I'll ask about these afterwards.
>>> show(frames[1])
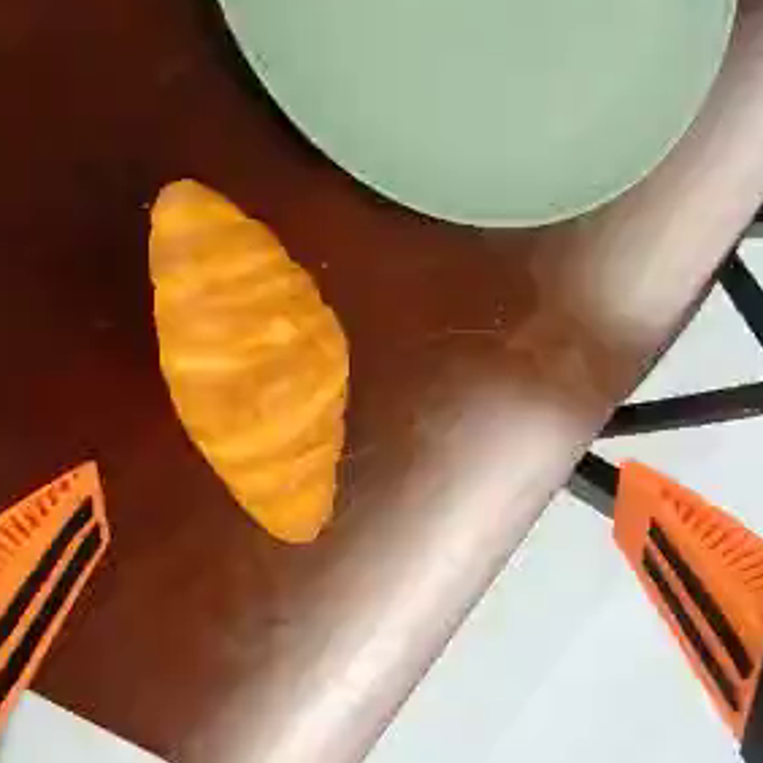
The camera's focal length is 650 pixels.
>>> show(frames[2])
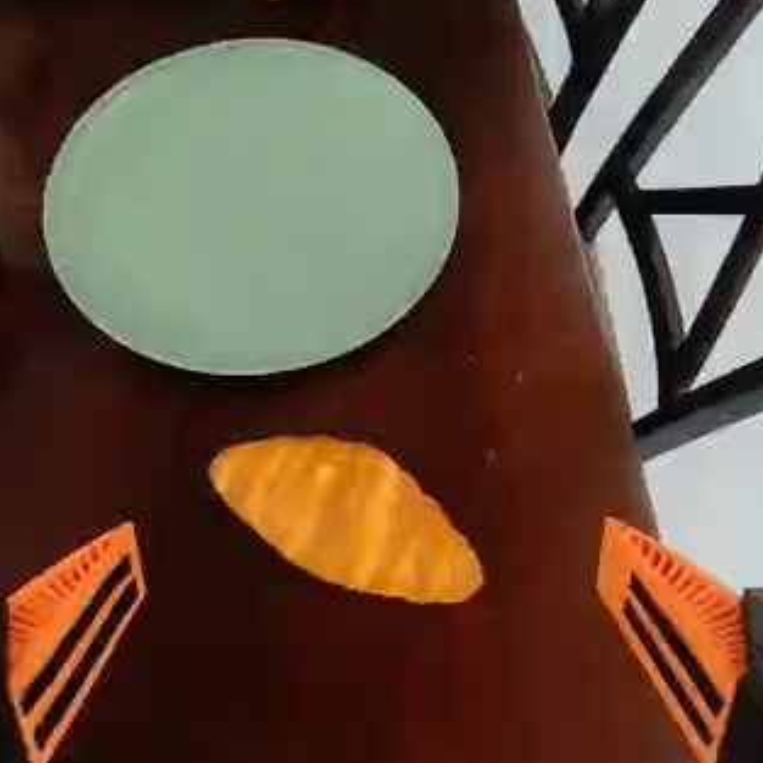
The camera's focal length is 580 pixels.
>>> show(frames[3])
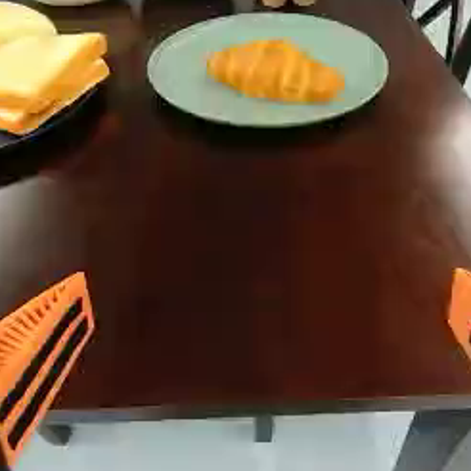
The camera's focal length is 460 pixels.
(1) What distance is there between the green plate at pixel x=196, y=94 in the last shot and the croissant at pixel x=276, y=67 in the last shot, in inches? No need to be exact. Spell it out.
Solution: three inches
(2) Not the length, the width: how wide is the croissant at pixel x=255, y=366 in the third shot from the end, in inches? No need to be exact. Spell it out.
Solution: three inches
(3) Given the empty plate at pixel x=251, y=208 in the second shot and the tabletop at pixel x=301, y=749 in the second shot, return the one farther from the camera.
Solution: the empty plate
